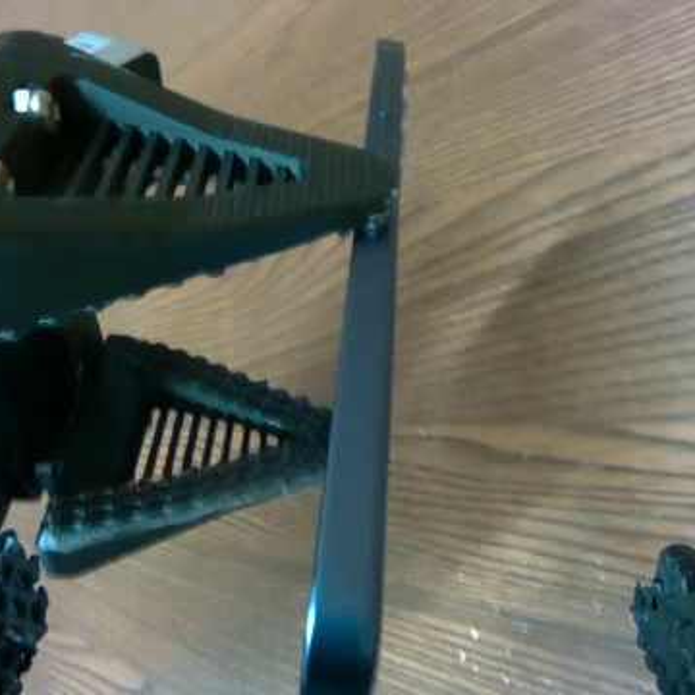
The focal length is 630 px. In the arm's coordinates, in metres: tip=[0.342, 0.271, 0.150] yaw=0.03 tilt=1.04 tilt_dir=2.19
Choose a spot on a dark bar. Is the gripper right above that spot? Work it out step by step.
Dark bar: pixel (346, 597)
Where the gripper would land: (688, 581)
Offset right in the image: about 0.016 m, ignoring height (the point only appears left of the landing spot because of the viewpoint)
Offset up in the image: about -0.003 m
Image right, in the arm's axes = (cos(yaw), sin(yaw)) = (cos(0.03), sin(0.03)) = (1.000, 0.030)
Image up, in the arm's axes = (-sin(yaw), cos(yaw)) = (-0.030, 1.000)
Move = offset right * image right + offset up * image up = 0.016 * (1.000, 0.030) + (-0.003) * (-0.030, 1.000) = (0.016, -0.003) m
Target = tip + move = (0.342, 0.271) + (0.016, -0.003) = (0.358, 0.268) m
Length of the move = sqrt(0.016^2 + (-0.003)^2) = 0.016 m
Lined up (within 0.02 m)? 0.016 < 0.02, so yes
